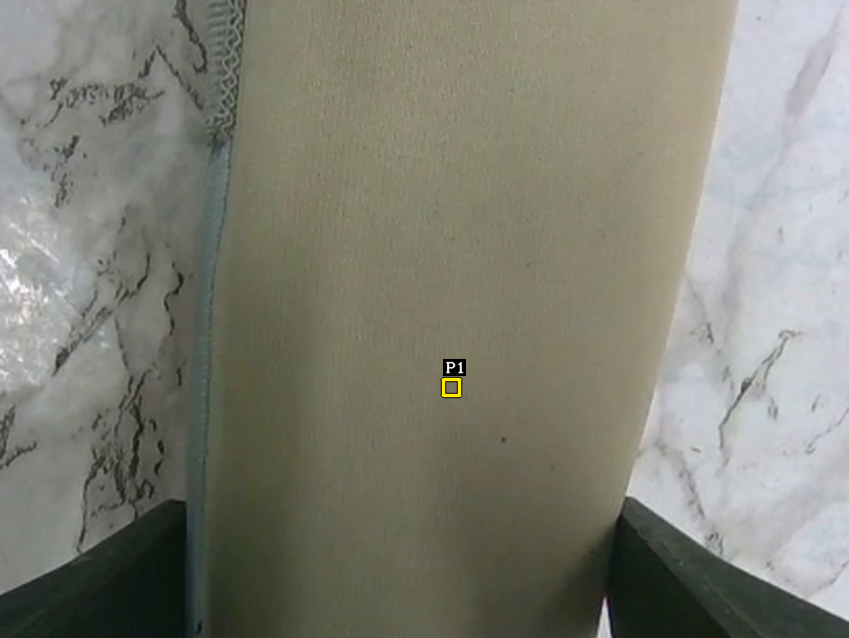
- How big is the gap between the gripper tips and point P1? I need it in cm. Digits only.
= 3.8
